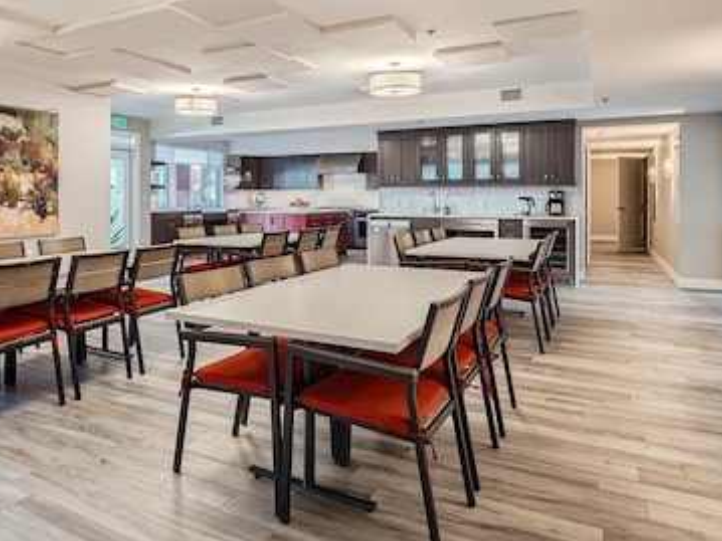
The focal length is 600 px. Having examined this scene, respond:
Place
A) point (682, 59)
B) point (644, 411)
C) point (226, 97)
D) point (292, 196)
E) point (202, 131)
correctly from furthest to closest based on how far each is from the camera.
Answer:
point (292, 196) → point (202, 131) → point (226, 97) → point (682, 59) → point (644, 411)

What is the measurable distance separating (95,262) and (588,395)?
297cm

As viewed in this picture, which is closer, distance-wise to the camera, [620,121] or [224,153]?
[620,121]

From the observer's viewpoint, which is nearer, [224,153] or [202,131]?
[202,131]

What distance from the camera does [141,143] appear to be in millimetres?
9344

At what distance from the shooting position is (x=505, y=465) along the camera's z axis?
2770 millimetres

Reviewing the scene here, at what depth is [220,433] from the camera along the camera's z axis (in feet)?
9.45

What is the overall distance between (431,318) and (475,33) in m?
3.75

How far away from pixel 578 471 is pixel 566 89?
5.79 meters

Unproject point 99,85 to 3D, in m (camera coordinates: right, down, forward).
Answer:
(-2.98, -2.11, 6.31)

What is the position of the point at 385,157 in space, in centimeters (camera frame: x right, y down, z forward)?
(32, -180, 960)

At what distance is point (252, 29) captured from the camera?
440 cm

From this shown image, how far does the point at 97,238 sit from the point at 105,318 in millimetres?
4057

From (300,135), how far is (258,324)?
10.1m

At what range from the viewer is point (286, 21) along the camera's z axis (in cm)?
421

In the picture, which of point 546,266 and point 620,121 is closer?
point 546,266

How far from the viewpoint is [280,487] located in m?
2.16

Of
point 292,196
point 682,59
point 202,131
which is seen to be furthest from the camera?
point 292,196

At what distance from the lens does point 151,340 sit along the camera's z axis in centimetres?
464

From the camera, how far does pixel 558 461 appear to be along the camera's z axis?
2850 mm

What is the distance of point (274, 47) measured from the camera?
499 cm

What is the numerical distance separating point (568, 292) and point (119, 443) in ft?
20.7

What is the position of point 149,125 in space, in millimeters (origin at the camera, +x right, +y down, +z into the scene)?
(-3546, -2430, 9469)
